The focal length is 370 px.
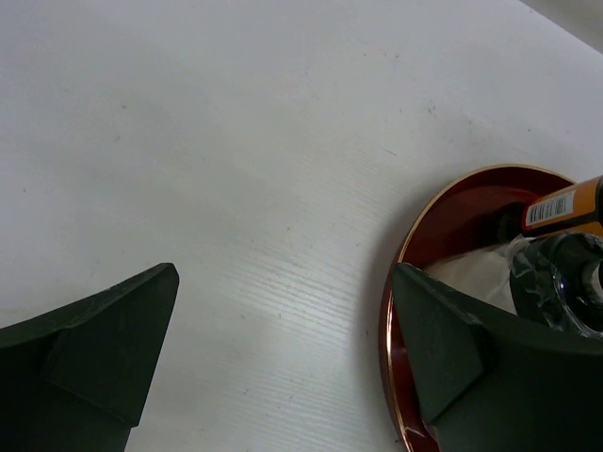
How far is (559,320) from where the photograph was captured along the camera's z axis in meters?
0.173

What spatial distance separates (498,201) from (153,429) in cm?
32.0

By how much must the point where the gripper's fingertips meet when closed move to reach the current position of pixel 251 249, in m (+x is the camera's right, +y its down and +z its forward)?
(-0.025, -0.004, 0.101)

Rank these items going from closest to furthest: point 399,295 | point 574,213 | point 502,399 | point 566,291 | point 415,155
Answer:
1. point 502,399
2. point 399,295
3. point 566,291
4. point 574,213
5. point 415,155

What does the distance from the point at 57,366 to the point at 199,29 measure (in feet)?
0.908

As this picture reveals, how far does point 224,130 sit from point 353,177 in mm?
105

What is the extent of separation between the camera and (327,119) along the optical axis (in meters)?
0.295

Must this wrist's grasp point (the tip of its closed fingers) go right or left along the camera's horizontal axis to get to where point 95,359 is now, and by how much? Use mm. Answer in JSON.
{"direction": "left", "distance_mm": 45}

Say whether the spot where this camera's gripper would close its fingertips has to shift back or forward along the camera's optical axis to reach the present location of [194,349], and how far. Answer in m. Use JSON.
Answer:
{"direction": "forward", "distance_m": 0.075}

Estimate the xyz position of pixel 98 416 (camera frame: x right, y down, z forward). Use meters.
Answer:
(-0.050, 0.047, 0.092)

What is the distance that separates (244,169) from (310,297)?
102 mm

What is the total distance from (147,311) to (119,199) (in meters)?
0.136

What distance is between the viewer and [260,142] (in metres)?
0.272

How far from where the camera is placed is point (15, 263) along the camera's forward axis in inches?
8.19

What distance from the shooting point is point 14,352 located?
2.57 inches

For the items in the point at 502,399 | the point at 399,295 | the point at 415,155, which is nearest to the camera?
the point at 502,399

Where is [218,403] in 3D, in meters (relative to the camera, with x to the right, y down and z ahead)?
(-0.046, 0.104, 0.221)

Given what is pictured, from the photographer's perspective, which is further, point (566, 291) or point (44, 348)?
point (566, 291)

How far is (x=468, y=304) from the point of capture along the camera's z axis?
96 millimetres

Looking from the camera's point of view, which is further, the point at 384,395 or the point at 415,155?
the point at 415,155

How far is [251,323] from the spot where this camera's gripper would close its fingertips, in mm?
101

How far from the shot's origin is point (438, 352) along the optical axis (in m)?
0.102

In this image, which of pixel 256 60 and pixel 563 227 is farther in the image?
pixel 256 60

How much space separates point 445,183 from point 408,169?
0.037 metres

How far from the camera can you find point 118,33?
26.1 cm

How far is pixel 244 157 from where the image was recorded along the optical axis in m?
0.266

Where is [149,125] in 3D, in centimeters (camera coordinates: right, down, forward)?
(-10.0, -7.3, 25.1)
